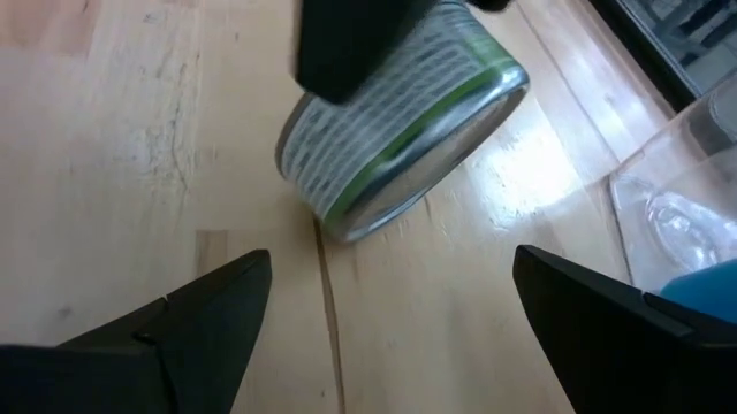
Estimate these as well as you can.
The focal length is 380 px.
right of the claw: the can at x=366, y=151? Nope
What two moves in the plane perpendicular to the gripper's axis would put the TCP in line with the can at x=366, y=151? Left: 10 mm / up: 34 mm
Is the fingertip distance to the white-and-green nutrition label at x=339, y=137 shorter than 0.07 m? Yep
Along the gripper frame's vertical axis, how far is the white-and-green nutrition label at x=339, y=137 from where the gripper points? Up: 37 mm
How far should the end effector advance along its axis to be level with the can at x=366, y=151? 5 mm
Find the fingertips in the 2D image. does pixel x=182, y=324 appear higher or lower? Lower
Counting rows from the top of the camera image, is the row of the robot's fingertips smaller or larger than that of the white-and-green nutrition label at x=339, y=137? Larger
